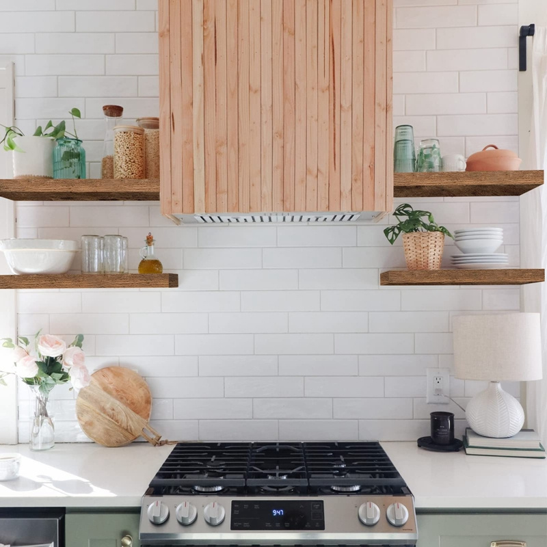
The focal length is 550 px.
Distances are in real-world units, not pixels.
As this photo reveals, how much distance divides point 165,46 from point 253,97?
347mm

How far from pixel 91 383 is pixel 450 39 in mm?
2086

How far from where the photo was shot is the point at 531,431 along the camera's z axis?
86.4 inches

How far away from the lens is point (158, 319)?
7.74 ft

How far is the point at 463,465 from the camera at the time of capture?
6.51 ft

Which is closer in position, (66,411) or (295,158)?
(295,158)

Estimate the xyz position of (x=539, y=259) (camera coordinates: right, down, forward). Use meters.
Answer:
(1.09, -0.06, 2.25)

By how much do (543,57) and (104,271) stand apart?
198cm

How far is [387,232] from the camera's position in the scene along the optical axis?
2.21 metres

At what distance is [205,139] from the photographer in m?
1.87

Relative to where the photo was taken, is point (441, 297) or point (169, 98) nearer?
point (169, 98)

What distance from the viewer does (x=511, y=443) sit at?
2080 millimetres

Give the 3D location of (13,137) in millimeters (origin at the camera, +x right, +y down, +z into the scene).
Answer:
(-994, -519, 2111)

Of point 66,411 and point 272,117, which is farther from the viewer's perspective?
point 66,411

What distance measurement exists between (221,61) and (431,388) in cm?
154

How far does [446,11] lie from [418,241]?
102 centimetres

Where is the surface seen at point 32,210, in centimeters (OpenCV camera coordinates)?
(-104, -27, 238)

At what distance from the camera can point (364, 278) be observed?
7.68 ft

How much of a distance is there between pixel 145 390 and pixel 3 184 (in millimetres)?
983

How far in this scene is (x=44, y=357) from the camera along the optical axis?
2232 millimetres

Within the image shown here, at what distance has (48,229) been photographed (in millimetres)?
2377
